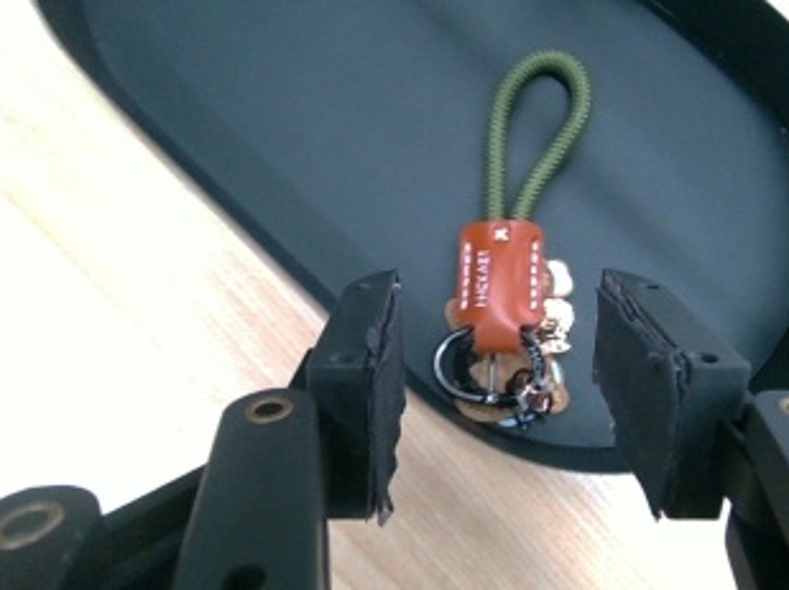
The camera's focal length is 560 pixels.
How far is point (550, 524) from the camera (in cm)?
17.4
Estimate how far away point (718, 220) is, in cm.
18.3
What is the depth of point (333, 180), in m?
0.192
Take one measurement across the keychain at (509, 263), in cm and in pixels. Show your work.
Real size ≈ 12.2 cm
Edge pixels: (498, 423), (524, 59)
Apparent size = √((524 - 498)² + (423 - 59)²) = 365 px
